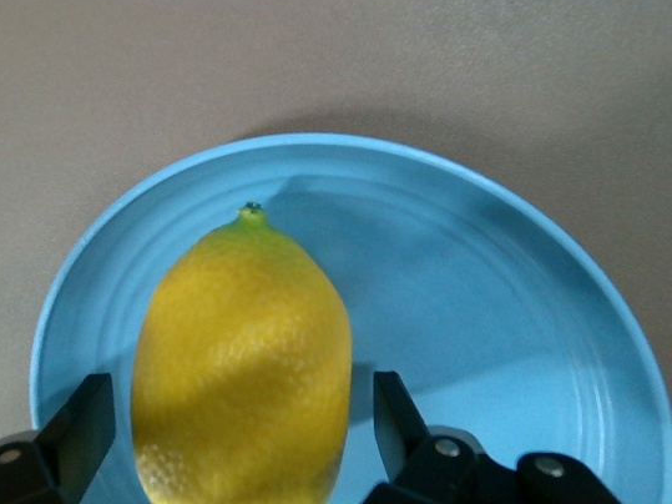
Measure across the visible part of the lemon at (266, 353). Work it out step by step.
Real size ≈ 5.9 cm
Edge pixels: (135, 353), (352, 353)
Size in the image = 352 - 135 = 217 px
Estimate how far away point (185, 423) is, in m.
0.115
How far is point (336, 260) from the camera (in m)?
0.155
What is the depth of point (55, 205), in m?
0.184
